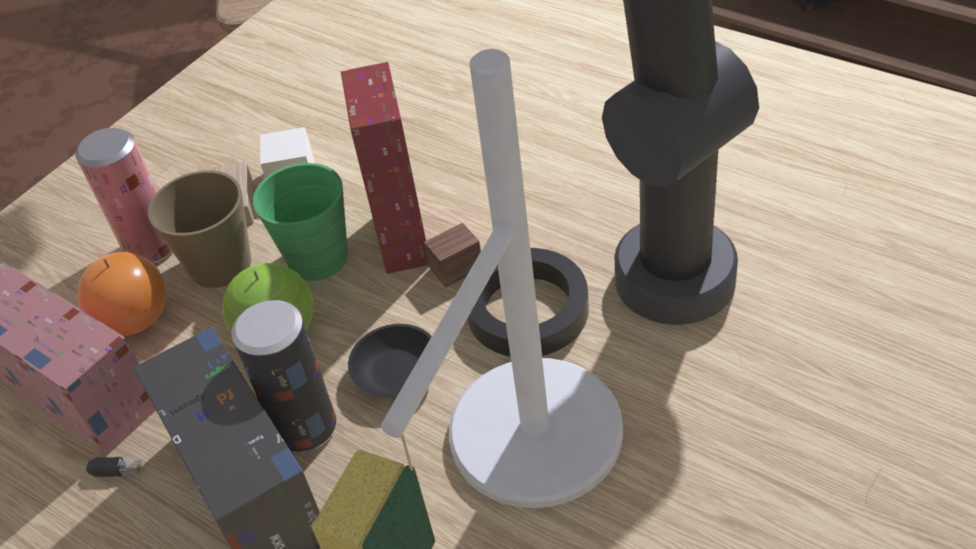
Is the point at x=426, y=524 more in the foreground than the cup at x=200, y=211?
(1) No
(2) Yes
2
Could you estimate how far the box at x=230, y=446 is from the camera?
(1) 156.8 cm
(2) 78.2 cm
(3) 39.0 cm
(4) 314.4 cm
2
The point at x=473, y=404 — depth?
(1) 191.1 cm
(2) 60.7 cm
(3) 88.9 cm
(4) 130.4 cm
3
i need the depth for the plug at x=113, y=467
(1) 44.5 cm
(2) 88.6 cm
2
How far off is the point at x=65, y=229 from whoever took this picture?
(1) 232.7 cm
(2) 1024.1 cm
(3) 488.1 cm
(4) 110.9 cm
4
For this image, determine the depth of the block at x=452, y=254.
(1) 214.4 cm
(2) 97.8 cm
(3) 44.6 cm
2
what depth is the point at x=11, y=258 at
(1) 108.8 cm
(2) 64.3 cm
1
